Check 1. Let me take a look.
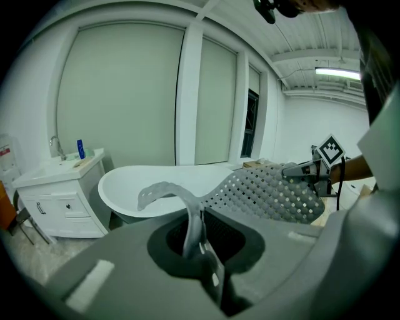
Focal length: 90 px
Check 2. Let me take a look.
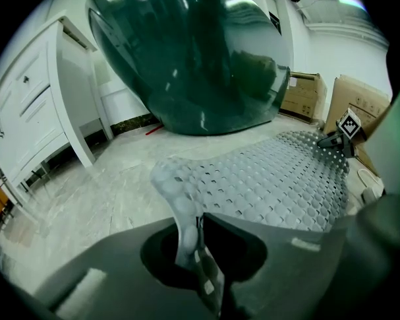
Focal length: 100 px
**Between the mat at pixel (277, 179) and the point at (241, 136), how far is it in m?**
Approximately 0.268 meters.

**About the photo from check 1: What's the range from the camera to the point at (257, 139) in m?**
Approximately 1.610 meters.

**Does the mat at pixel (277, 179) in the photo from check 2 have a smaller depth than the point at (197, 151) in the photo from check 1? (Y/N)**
Y.

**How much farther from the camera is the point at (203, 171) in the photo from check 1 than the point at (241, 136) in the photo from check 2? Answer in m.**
0.528 meters.

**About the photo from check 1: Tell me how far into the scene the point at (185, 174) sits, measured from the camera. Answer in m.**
Approximately 0.857 meters.

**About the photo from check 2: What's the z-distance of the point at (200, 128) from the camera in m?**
Approximately 0.410 meters.

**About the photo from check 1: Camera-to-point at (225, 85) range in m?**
Approximately 1.070 meters.

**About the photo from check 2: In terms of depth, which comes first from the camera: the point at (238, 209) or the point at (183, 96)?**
The point at (238, 209).

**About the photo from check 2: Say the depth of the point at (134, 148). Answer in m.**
Approximately 0.410 meters.

